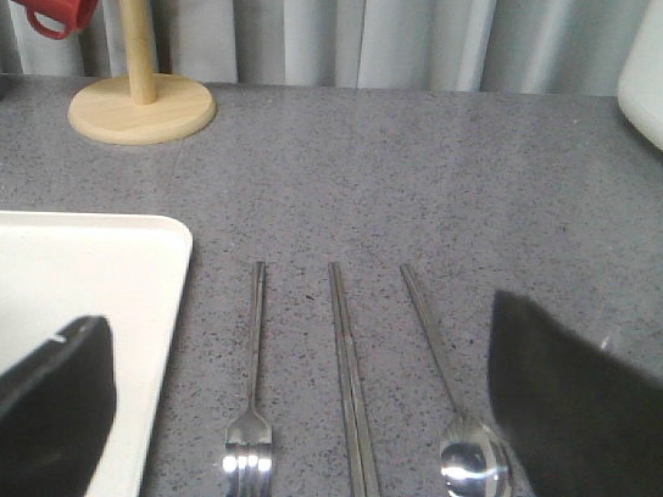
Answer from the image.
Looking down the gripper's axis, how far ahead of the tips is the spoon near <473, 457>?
15.6 cm
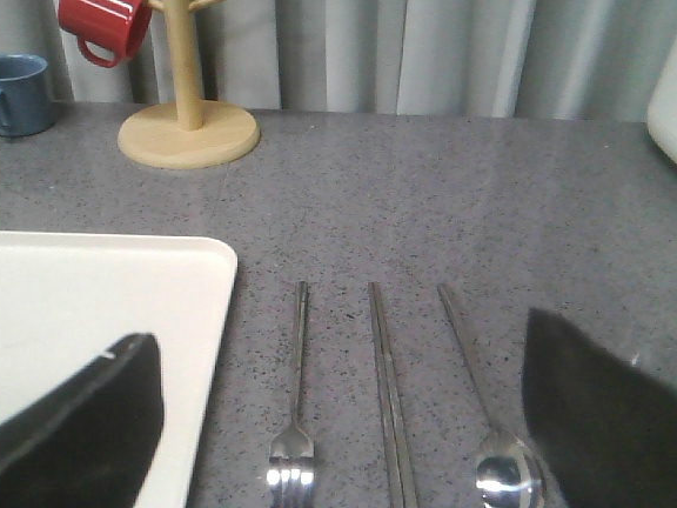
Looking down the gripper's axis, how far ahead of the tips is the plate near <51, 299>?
27.1 cm
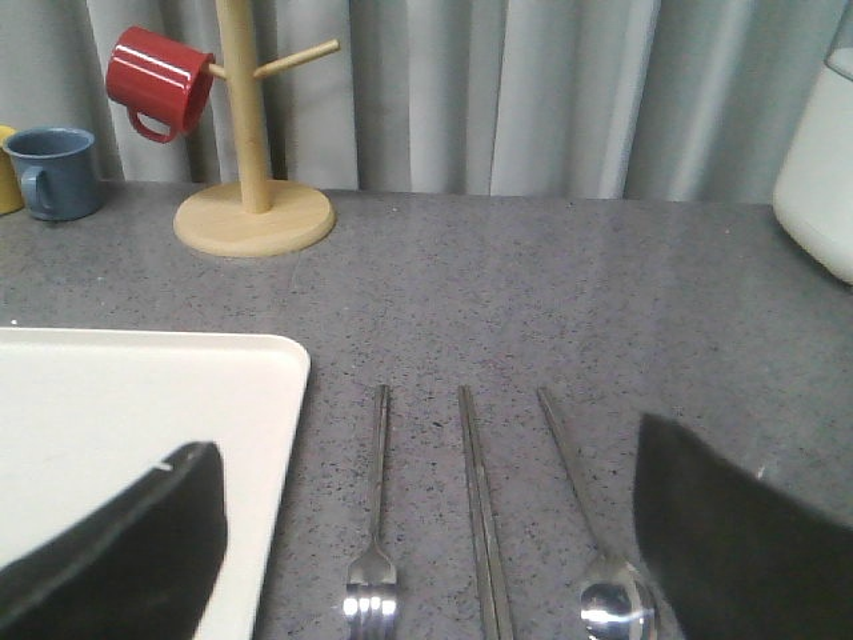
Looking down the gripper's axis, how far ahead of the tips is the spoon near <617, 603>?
15.4 cm
